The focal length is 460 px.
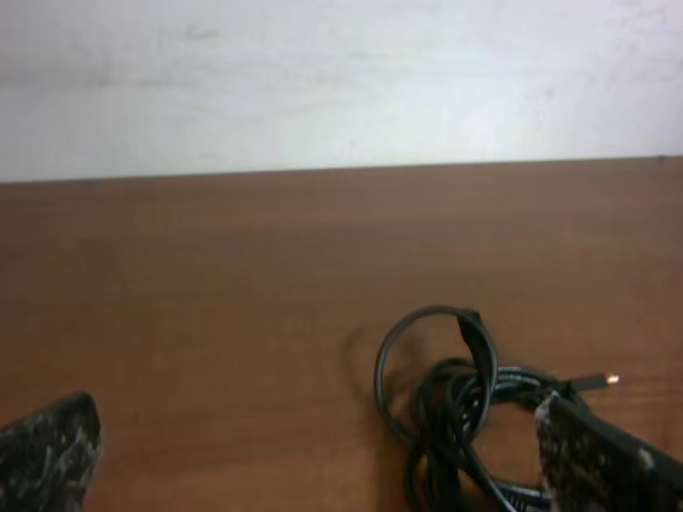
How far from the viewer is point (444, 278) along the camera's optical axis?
436 millimetres

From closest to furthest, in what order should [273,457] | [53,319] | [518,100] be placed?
1. [273,457]
2. [53,319]
3. [518,100]

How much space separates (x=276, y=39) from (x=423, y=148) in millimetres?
241

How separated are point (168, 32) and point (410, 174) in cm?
34.3

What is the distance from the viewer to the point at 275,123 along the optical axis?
0.592m

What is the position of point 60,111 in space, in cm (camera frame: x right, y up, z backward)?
(-33.9, 17.4, -54.4)

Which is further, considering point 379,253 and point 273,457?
point 379,253

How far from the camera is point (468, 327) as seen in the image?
31.2cm

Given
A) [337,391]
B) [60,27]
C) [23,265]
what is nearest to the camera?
[337,391]

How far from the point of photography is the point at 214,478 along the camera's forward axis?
0.866 feet

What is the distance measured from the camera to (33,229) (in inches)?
19.08

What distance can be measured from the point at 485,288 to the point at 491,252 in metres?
0.062

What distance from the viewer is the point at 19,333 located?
356mm

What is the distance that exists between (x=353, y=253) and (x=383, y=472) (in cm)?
23.3

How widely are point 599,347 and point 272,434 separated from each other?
26.0 centimetres

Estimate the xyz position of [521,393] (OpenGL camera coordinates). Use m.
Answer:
(0.118, -0.090, -0.306)

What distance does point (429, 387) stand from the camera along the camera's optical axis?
29.8 cm

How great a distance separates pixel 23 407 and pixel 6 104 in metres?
0.407

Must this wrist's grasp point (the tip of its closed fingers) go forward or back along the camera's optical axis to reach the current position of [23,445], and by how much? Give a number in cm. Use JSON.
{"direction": "back", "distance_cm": 2.7}

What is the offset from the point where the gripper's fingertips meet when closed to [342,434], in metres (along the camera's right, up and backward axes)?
(0.004, -0.079, -0.197)

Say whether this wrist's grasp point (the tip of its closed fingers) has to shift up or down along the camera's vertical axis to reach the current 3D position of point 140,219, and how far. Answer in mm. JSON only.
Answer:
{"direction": "up", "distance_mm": 74}

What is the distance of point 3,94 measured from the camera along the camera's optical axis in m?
0.524

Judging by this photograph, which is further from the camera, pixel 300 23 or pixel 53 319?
pixel 300 23

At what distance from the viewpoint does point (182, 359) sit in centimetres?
33.9

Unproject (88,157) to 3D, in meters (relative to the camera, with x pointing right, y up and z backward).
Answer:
(-0.323, 0.127, -0.580)

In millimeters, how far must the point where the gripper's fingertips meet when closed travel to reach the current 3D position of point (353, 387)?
236

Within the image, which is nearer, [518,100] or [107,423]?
[107,423]
